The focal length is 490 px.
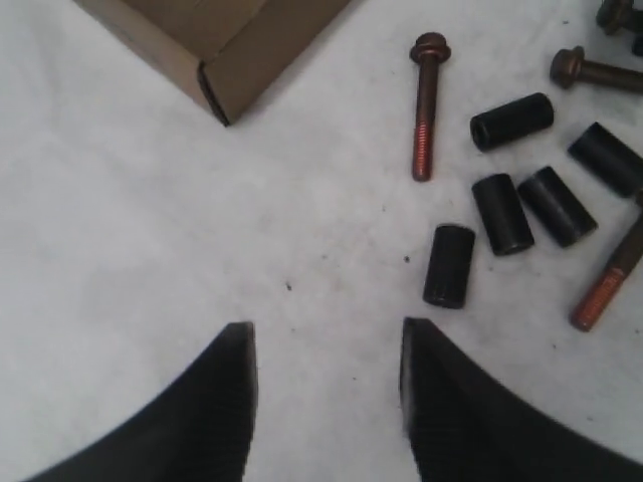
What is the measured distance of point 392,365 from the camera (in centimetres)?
21.5

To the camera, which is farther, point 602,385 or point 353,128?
point 353,128

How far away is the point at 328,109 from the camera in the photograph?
25.6 centimetres

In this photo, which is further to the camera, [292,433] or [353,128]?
[353,128]

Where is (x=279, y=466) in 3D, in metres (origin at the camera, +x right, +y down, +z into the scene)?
(-0.018, 0.102, 0.207)

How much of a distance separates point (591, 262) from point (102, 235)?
0.752ft

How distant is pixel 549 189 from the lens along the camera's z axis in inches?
8.63

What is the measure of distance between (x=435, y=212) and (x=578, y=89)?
96mm

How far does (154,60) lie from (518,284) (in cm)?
20.8

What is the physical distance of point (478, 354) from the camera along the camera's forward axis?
21.4 centimetres

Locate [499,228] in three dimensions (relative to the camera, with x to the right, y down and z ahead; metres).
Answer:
(0.078, 0.004, 0.218)

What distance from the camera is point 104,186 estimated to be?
0.256 metres

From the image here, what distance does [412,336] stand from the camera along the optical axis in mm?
105

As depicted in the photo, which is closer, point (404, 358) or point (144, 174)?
point (404, 358)

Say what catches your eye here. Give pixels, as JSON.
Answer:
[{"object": "cardboard box", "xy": [222, 41]}]

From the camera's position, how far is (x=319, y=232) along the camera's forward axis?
0.776 feet

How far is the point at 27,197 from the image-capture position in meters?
0.259

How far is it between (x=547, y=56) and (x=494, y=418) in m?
0.230
